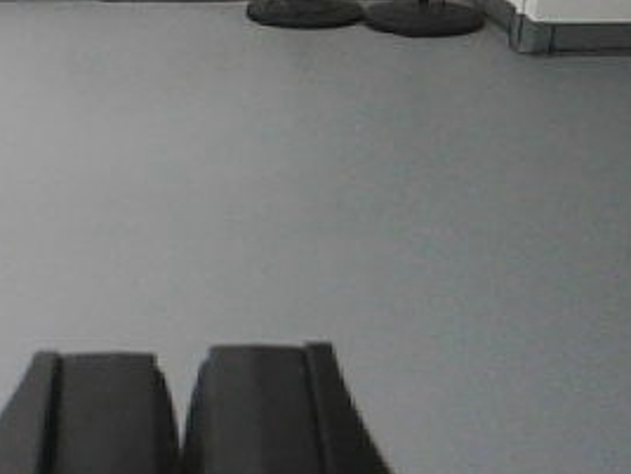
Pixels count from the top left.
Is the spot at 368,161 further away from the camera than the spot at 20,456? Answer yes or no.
Yes.

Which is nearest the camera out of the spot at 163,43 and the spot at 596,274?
spot at 596,274

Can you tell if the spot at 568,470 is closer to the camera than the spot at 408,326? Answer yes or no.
Yes.

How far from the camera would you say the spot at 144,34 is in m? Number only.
3.67

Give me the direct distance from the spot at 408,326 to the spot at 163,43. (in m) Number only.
1.83

